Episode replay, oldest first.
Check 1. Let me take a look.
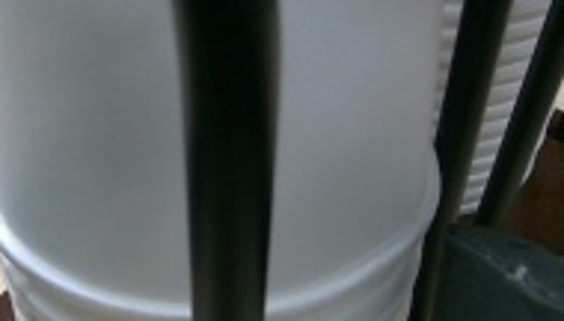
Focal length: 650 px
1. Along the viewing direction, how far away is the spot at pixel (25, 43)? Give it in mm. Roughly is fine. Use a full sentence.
The spot at pixel (25, 43) is at a depth of 61 millimetres.
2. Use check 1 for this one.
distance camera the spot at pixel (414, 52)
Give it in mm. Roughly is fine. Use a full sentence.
The distance from the camera to the spot at pixel (414, 52) comes out to 82 millimetres.
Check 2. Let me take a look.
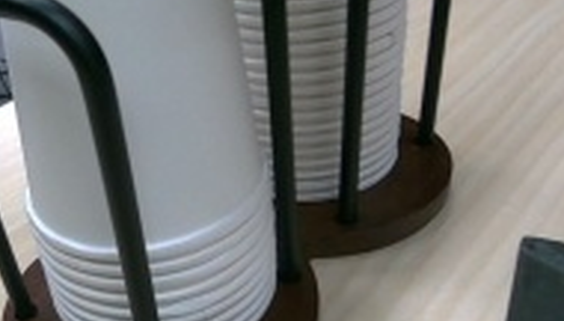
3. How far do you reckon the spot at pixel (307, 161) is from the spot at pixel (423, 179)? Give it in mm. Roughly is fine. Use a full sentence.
The distance from the spot at pixel (307, 161) to the spot at pixel (423, 179) is 50 millimetres.
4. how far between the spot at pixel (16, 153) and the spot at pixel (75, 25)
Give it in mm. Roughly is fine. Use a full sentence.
The actual distance between the spot at pixel (16, 153) and the spot at pixel (75, 25) is close to 236 millimetres.
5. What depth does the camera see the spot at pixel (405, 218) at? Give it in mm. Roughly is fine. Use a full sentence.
The image puts the spot at pixel (405, 218) at a depth of 248 millimetres.
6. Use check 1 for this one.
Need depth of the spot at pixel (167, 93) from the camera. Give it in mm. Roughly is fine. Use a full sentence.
In camera coordinates, the spot at pixel (167, 93) has a depth of 68 millimetres.
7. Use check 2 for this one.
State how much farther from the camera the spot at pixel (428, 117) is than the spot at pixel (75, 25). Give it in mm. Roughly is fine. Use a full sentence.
Along the depth axis, the spot at pixel (428, 117) lies beyond the spot at pixel (75, 25) by 167 millimetres.
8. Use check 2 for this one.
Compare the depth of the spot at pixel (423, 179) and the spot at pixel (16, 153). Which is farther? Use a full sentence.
Between the spot at pixel (423, 179) and the spot at pixel (16, 153), the greater distance from the camera belongs to the spot at pixel (16, 153).
